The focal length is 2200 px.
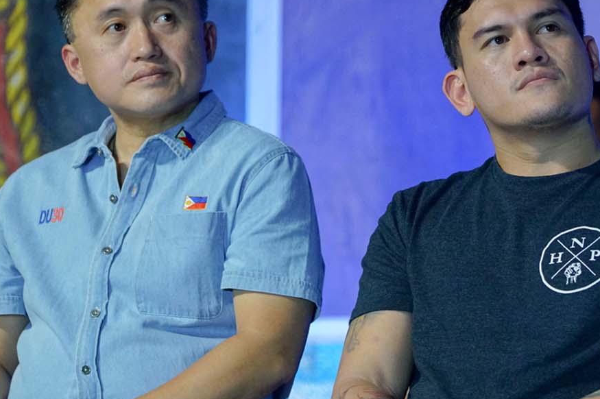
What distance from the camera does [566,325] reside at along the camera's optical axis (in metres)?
3.56

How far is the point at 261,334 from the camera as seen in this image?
4.02m

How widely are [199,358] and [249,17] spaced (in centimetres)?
256

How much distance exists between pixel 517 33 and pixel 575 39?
112 mm

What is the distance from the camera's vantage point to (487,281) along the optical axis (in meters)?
3.77

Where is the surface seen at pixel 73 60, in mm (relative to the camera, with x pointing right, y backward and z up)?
(-504, -4900, 308)

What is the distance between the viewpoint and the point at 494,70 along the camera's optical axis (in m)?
4.09

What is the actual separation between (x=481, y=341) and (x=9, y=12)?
3.53 m

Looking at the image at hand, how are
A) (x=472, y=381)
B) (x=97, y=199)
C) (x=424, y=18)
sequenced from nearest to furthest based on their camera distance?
1. (x=472, y=381)
2. (x=97, y=199)
3. (x=424, y=18)

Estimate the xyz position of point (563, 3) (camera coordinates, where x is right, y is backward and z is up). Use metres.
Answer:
(0.50, -4.18, 0.37)

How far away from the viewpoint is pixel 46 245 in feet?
14.9

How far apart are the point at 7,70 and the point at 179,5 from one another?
2389mm

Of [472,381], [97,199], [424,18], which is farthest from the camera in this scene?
[424,18]

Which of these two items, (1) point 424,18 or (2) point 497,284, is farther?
(1) point 424,18

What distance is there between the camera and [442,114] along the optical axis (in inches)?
242

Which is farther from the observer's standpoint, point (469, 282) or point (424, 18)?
point (424, 18)

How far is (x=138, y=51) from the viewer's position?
14.7ft

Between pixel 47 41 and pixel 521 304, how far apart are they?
3.47m

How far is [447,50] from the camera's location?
4509mm

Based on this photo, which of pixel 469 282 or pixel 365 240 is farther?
pixel 365 240

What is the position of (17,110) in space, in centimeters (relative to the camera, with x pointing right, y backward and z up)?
(-88, -686, 28)

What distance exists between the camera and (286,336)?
13.4 ft

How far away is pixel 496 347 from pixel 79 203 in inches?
47.3
